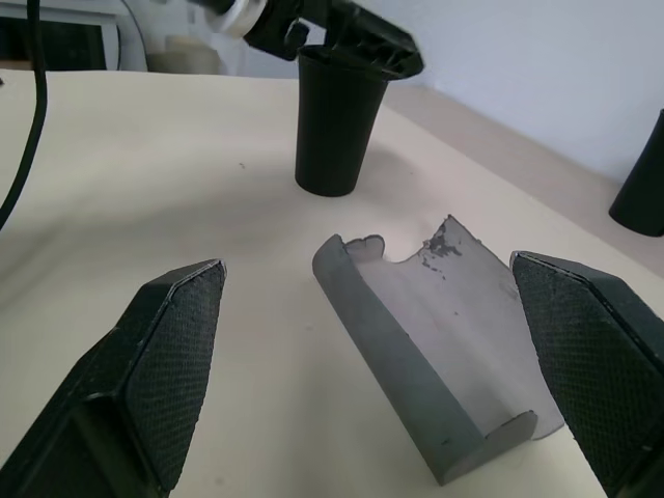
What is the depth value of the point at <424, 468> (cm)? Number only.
18

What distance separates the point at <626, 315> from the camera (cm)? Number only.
7

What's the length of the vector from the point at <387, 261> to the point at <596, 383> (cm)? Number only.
23

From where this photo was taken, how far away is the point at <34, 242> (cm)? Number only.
25

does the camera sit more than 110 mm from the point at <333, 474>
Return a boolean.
True

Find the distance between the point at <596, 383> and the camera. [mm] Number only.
69

